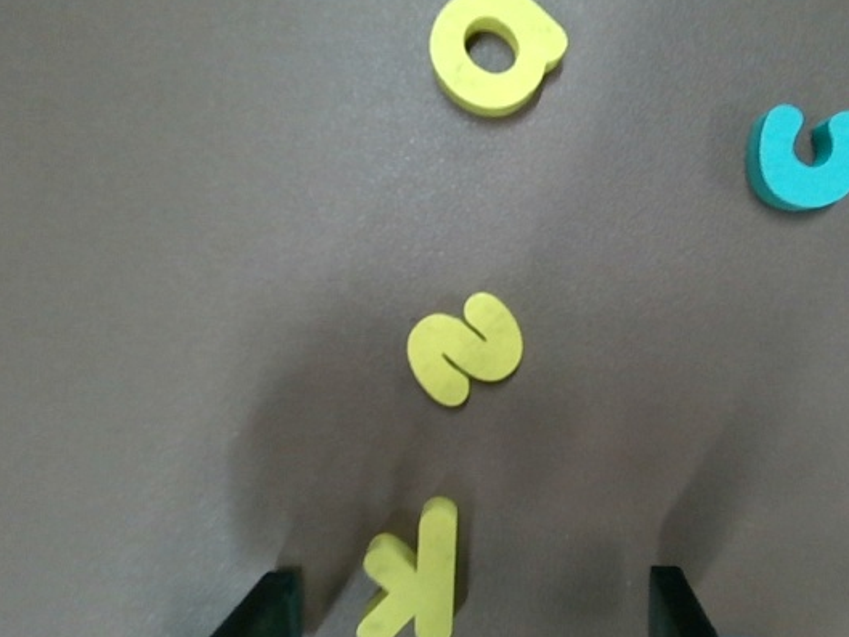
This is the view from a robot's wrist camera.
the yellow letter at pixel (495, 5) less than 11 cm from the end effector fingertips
no

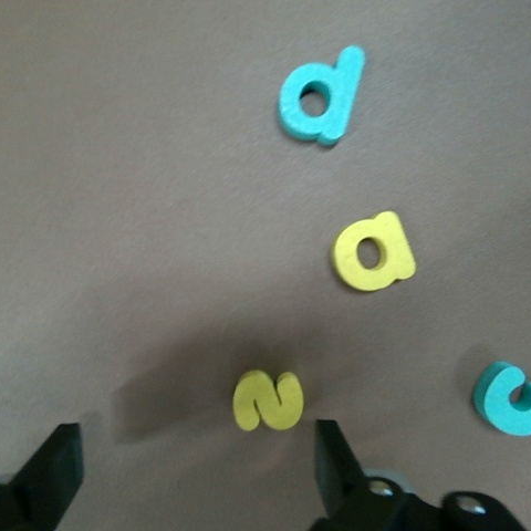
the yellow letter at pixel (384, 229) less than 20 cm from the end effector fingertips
yes

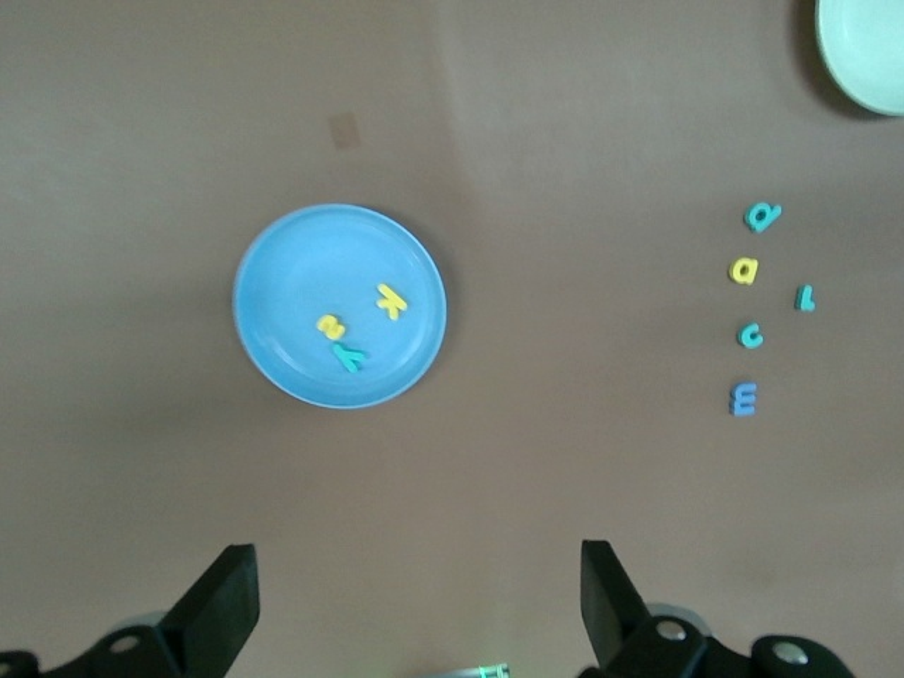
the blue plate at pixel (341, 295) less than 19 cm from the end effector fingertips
no

